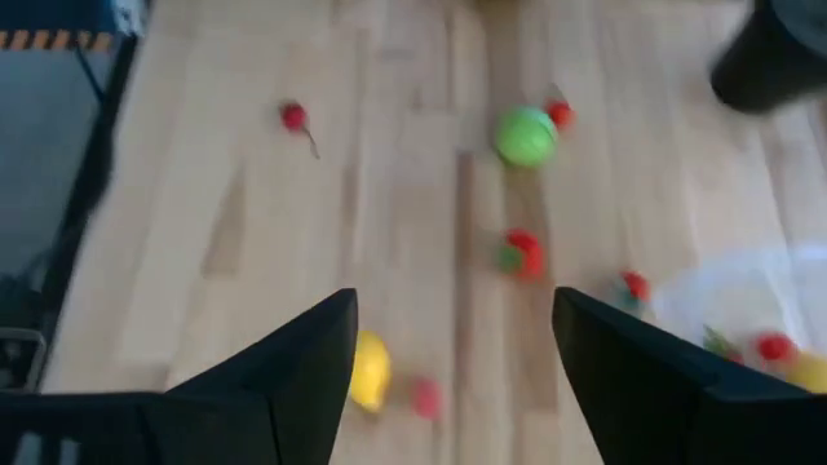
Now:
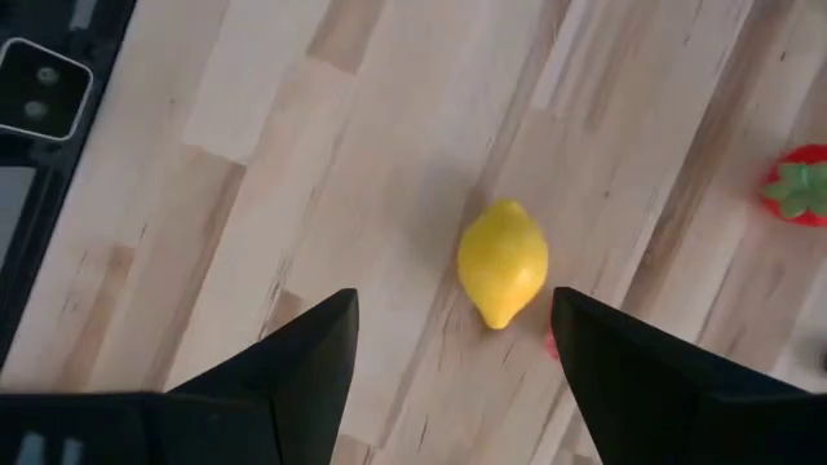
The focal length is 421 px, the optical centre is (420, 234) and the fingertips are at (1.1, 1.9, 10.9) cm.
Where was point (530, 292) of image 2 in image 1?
[383, 376]
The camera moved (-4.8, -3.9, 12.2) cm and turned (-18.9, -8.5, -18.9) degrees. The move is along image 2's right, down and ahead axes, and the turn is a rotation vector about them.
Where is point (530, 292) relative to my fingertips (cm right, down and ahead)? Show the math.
Same point in image 1: (383, 376)
Lens distortion: small
Without the rotation = (383, 376) rotated by (18.9, 8.5, 18.9) degrees = (426, 225)
Disparity in x = 426 - 530 = -104 px
Pixels from centre = 426 - 420 = 6 px
Depth = (focal length * move right - pixels from centre * move ahead) / disparity = (421 * (-4.8) - 6 * 12.2) / (-104) = (-2020.8 - 73.2) / (-104) = -2094 / (-104) = 20.1 cm
Right of the camera = (x - centre x) * depth / focal length = (530 - 420) * 20.1 / 421 = 5.3 cm
Down from the camera = (y - centre y) * depth / focal length = (292 - 234) * 20.1 / 421 = 2.8 cm
Offset = (right, down, depth) - fingertips = (5.3, 2.8, 20.1) - (1.1, 1.9, 10.9) = (4.2, 0.9, 9.2) cm
If I closed now, would that point be between the fingertips? no
